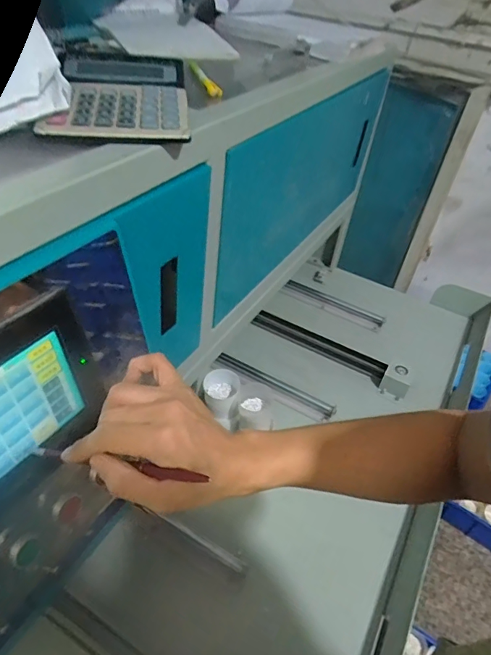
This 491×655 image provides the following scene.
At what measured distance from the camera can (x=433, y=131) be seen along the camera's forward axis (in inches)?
51.57

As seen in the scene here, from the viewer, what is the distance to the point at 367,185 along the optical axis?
4.485 feet

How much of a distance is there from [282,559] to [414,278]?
3.940 ft

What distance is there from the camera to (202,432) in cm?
32.8

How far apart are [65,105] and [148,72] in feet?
0.386

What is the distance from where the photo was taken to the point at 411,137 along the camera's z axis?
1.320 meters

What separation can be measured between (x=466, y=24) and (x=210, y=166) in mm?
1040

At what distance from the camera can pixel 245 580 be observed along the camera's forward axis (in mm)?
673

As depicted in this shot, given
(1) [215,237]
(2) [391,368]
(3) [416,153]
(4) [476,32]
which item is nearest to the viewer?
(1) [215,237]

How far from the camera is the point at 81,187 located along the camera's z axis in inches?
14.61

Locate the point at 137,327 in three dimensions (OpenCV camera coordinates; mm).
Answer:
(-108, 0, 454)

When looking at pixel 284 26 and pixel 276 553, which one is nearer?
pixel 276 553

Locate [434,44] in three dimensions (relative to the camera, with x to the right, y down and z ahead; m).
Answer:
(0.501, -0.747, 1.195)

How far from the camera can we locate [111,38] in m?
0.679

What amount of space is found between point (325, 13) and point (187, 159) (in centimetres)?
91.1

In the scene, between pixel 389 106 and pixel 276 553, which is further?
pixel 389 106

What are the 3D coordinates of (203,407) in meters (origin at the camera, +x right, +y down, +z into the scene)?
(-0.032, 0.062, 0.353)

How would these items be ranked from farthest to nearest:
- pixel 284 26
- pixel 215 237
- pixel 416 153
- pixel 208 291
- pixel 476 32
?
pixel 416 153
pixel 476 32
pixel 284 26
pixel 208 291
pixel 215 237

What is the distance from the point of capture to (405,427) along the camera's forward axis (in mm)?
375

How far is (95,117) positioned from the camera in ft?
1.413

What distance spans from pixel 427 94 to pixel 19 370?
4.394ft

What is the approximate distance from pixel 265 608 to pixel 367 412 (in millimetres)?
472

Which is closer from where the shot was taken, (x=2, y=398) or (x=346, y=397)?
(x=2, y=398)
